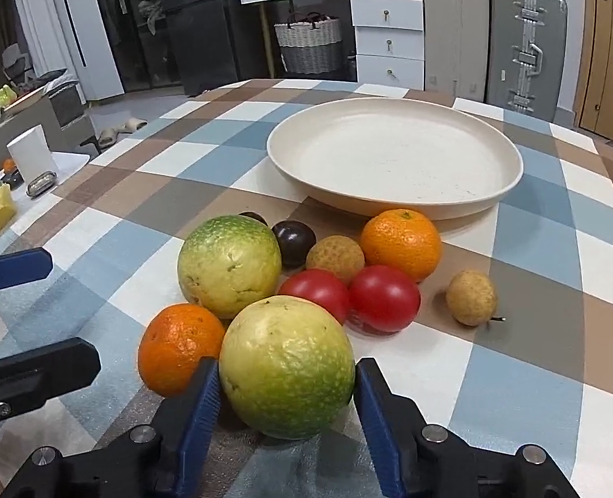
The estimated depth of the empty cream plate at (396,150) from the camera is 278 millimetres.
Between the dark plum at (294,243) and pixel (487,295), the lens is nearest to pixel (487,295).
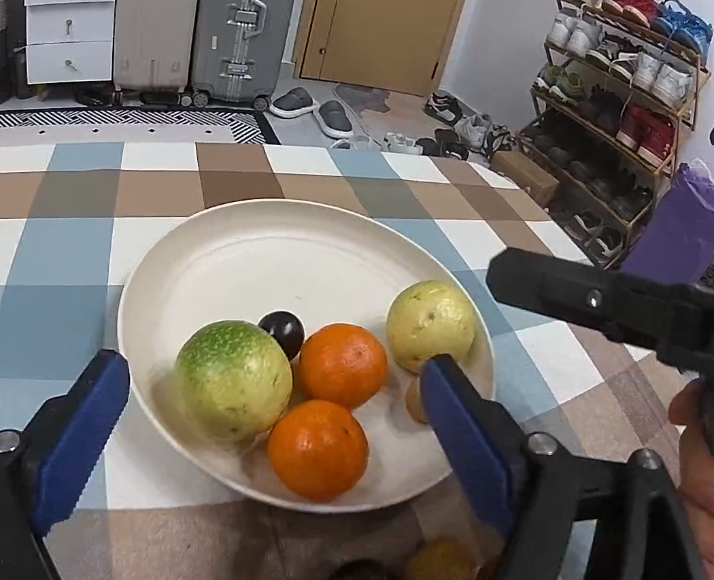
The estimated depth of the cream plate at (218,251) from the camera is 261 millimetres.
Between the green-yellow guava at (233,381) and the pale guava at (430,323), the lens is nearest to the green-yellow guava.
